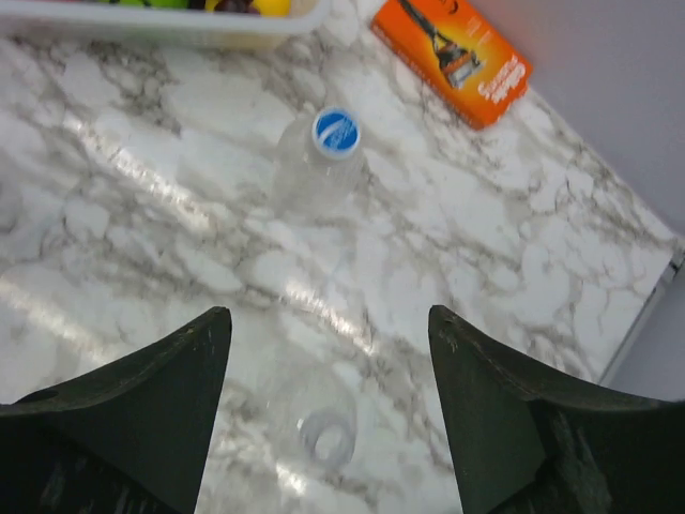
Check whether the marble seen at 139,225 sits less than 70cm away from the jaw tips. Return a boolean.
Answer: true
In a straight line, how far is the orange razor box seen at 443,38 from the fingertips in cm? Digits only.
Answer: 43.8
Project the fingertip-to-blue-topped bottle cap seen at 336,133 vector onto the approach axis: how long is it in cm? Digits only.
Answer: 12.7
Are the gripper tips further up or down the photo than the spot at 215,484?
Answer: up
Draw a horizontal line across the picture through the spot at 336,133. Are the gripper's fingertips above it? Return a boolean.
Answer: false
